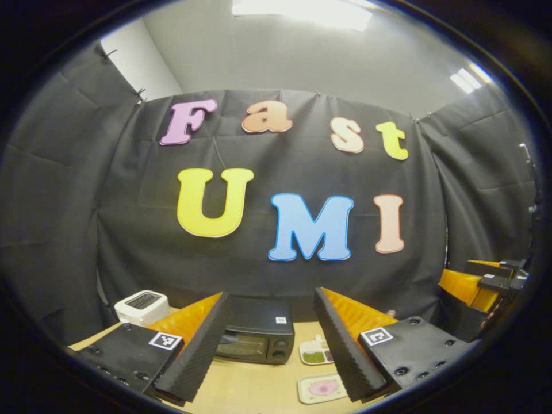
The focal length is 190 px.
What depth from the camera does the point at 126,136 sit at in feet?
2.442

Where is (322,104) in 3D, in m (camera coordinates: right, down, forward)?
(0.270, -0.653, 0.860)

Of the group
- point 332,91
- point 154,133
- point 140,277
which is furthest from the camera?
point 332,91

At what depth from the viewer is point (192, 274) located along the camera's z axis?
70.3 centimetres

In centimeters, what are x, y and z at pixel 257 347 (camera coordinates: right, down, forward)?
(-4.5, 45.7, 37.7)

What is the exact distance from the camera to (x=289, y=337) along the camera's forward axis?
371 mm

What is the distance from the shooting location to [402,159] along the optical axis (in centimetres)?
81.9

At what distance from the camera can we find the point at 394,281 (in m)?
0.734

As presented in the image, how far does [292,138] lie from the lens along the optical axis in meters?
0.810

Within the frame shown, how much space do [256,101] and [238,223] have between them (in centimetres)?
75.3

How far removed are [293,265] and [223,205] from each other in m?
0.411

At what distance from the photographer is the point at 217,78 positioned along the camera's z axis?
1788 mm

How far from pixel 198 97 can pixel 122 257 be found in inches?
44.42

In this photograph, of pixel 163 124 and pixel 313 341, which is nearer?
pixel 313 341

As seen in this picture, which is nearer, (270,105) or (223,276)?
(223,276)

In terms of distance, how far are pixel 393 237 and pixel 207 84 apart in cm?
282.4

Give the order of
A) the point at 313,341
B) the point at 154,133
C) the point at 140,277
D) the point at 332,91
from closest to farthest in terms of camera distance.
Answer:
1. the point at 313,341
2. the point at 140,277
3. the point at 154,133
4. the point at 332,91

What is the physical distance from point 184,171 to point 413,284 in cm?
138.5

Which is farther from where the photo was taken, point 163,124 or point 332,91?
point 332,91

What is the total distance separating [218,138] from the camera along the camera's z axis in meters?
0.805

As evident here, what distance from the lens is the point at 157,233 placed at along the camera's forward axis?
0.711m

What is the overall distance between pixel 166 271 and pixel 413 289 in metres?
1.322

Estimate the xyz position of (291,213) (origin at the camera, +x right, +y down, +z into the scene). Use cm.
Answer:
(6.3, 2.8, 74.9)
